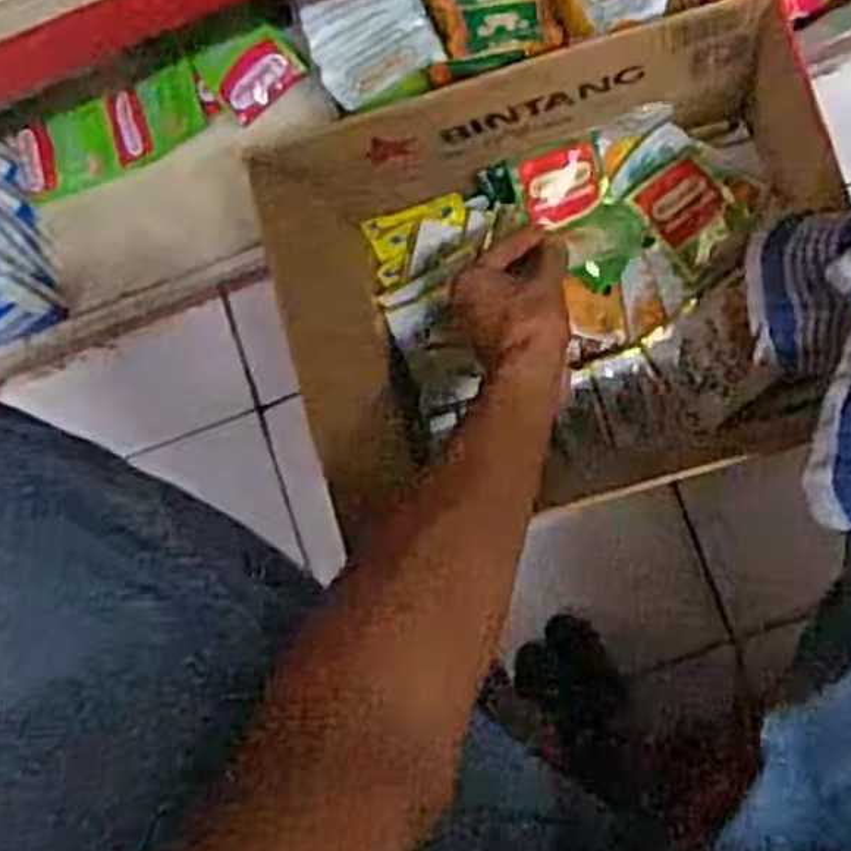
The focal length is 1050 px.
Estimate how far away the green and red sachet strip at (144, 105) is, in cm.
79.8
